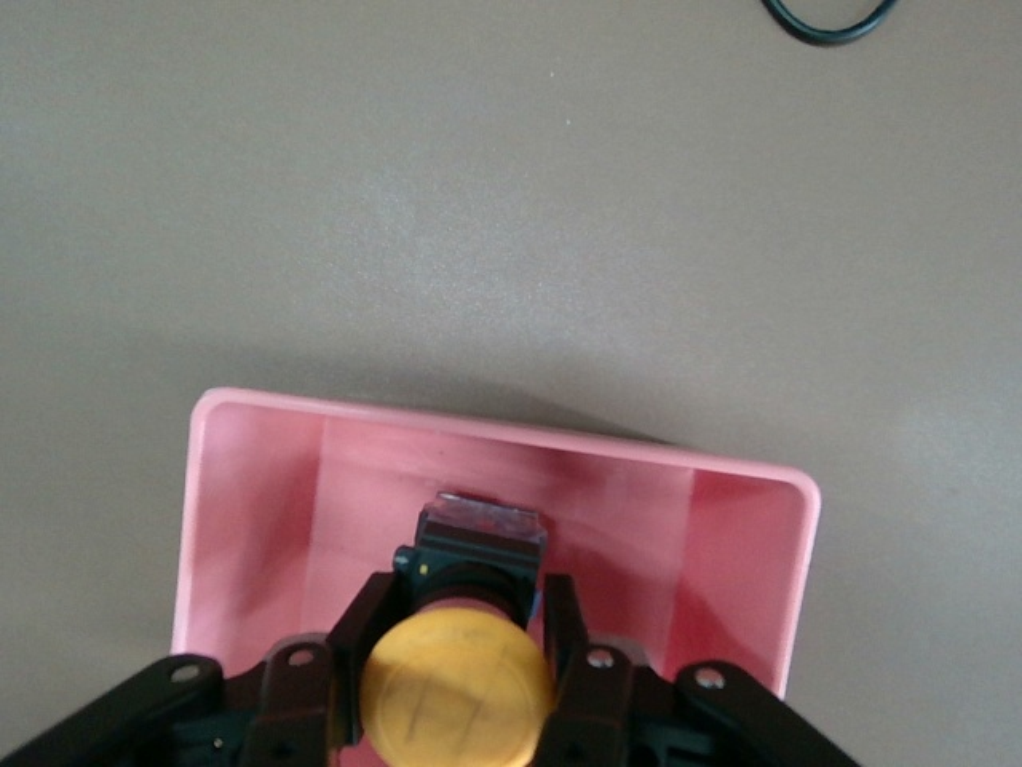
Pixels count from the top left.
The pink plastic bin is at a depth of 7 inches.
